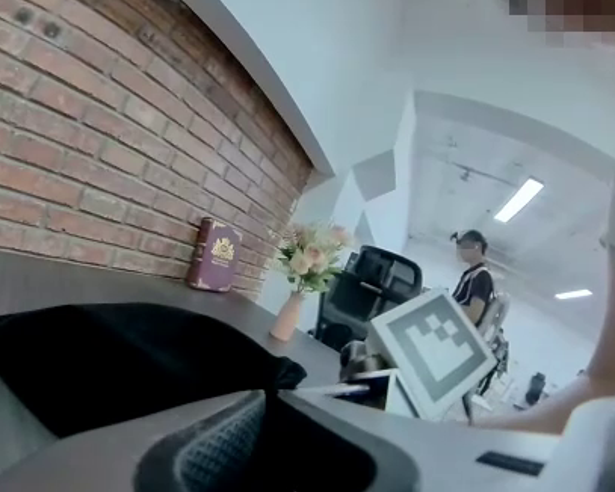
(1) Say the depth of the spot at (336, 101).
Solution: approx. 89.2 centimeters
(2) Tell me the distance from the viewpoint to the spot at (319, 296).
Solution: approx. 119.8 centimeters
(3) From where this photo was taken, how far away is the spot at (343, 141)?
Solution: approx. 105.8 centimeters
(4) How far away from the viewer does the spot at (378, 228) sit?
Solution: approx. 218.7 centimeters
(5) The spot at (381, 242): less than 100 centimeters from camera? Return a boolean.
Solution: false
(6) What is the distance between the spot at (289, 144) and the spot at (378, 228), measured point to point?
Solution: approx. 147.4 centimeters
